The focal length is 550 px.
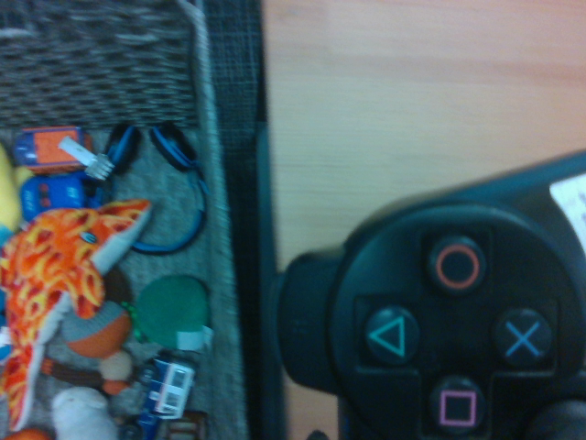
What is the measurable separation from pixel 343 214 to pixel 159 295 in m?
0.458

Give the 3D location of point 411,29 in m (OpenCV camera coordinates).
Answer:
(0.068, -0.107, 0.324)

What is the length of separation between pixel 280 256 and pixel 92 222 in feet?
1.482

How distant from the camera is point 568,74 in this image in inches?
13.00

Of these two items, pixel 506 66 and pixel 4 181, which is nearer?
pixel 506 66

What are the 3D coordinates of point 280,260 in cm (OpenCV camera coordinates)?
(-0.8, 2.6, 30.7)

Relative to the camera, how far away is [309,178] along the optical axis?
0.313m

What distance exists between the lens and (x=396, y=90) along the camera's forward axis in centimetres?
32.2

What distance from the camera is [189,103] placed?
659mm

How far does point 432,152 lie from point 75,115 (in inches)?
19.71

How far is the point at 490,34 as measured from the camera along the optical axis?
0.329m

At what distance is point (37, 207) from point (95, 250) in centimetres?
9.8

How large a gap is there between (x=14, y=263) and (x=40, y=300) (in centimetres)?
5.4

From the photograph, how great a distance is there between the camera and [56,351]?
0.702 meters

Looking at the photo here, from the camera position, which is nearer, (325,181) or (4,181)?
(325,181)

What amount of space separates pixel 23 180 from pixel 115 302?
19.5cm

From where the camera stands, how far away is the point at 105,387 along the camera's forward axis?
689 mm

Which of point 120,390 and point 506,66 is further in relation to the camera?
point 120,390

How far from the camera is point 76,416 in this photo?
0.656 meters

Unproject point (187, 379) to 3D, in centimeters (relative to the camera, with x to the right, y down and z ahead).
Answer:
(-13.7, 21.0, 71.1)

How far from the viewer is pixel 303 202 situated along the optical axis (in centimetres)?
31.2
